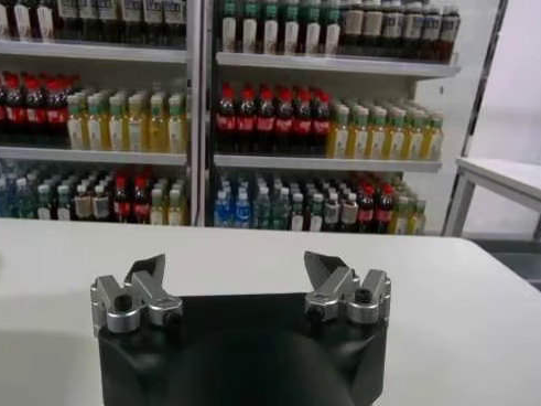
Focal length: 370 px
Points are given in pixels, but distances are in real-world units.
### Can you estimate how far point column 54, row 279 is from point column 181, row 79?
1.3 m

### Give me the range from the camera to point column 426, row 361.
0.3 m

### camera to point column 485, row 17 distance pls
1.3 m

